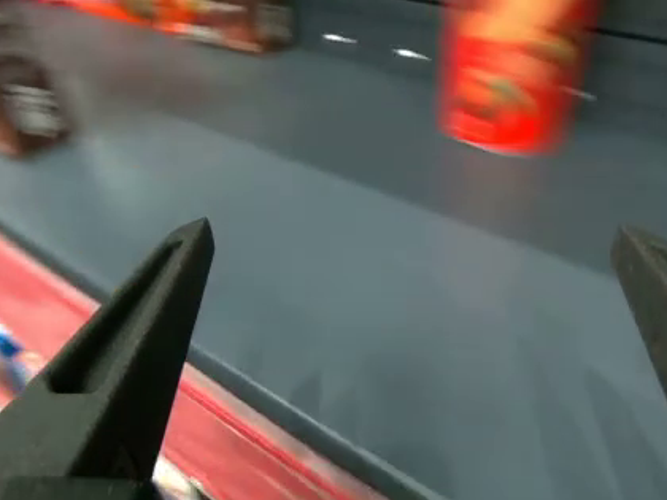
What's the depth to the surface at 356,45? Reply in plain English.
From where the picture was taken, the surface at 356,45 is about 0.459 meters away.
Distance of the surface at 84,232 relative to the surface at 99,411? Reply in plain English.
The surface at 99,411 and the surface at 84,232 sit about 0.239 meters from each other.
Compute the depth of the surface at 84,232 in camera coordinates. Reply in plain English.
The surface at 84,232 appears at a camera distance of 0.289 meters.
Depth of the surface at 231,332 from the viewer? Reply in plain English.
From the look of it, the surface at 231,332 is 0.234 meters from the camera.
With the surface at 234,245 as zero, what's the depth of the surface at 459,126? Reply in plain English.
Along the depth axis, the surface at 459,126 lies beyond the surface at 234,245 by 0.076 meters.
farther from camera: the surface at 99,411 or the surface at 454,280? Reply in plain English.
Between the surface at 454,280 and the surface at 99,411, the one that lies farther from the camera is the surface at 454,280.
